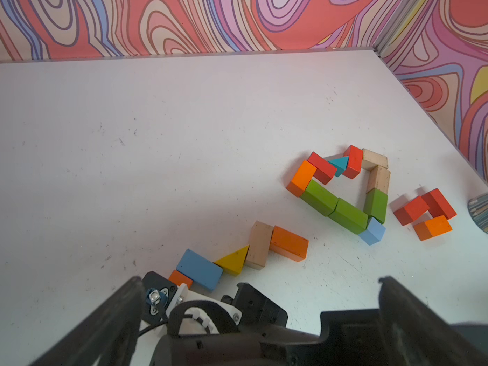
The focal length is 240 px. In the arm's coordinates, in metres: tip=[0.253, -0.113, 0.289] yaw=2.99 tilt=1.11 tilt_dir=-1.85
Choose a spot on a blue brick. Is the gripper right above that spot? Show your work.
Blue brick: at (204, 273)
Going straight down, the gripper lands at: (204, 322)
Gap right in the image ≈ -0.009 m
Gap up in the image ≈ 0.052 m
Image right, in the arm's axes = (cos(yaw), sin(yaw)) = (cos(2.99), sin(2.99)) = (-0.989, 0.151)
Image up, in the arm's axes = (-sin(yaw), cos(yaw)) = (-0.151, -0.989)
Move = gap right × image right + gap up × image up = -0.009 × (-0.989, 0.151) + 0.052 × (-0.151, -0.989) = (0.001, -0.053) m
Target = tip + move = (0.253, -0.113) + (0.001, -0.053) = (0.254, -0.166) m
Length of the move = √(0.001² + (-0.053)²) = 0.053 m
Lined up (within 0.02 m)? 0.053 ≥ 0.02, so no
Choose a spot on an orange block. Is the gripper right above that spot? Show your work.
Orange block: at (288, 243)
Going straight down, the gripper lands at: (204, 322)
Gap right in the image ≈ 0.115 m
Gap up in the image ≈ 0.096 m
Image right, in the arm's axes = (cos(yaw), sin(yaw)) = (cos(2.99), sin(2.99)) = (-0.989, 0.151)
Image up, in the arm's axes = (-sin(yaw), cos(yaw)) = (-0.151, -0.989)
Move = gap right × image right + gap up × image up = 0.115 × (-0.989, 0.151) + 0.096 × (-0.151, -0.989) = (-0.128, -0.078) m
Target = tip + move = (0.253, -0.113) + (-0.128, -0.078) = (0.125, -0.191) m
Length of the move = √((-0.128)² + (-0.078)²) = 0.150 m
Lined up (within 0.02 m)? 0.150 ≥ 0.02, so no
